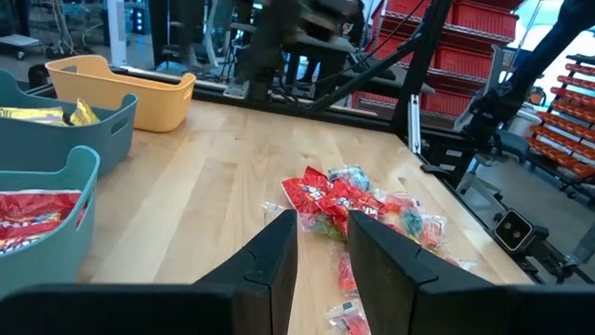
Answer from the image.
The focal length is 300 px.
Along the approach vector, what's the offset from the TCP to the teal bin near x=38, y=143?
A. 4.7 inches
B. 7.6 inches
B. 7.6 inches
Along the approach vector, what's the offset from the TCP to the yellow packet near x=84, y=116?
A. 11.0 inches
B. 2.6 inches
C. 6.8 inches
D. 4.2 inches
A. 11.0 inches
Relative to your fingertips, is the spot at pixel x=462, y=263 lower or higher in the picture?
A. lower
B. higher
A. lower
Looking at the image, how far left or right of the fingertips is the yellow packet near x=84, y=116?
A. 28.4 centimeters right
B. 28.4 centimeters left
B. 28.4 centimeters left
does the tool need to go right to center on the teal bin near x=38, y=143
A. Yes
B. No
B. No
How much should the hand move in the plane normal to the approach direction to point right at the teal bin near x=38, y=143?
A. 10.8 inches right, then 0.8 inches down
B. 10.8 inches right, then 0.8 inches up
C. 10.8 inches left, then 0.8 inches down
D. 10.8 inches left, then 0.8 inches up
C. 10.8 inches left, then 0.8 inches down
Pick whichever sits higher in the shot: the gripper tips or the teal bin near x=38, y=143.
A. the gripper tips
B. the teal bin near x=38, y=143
B. the teal bin near x=38, y=143
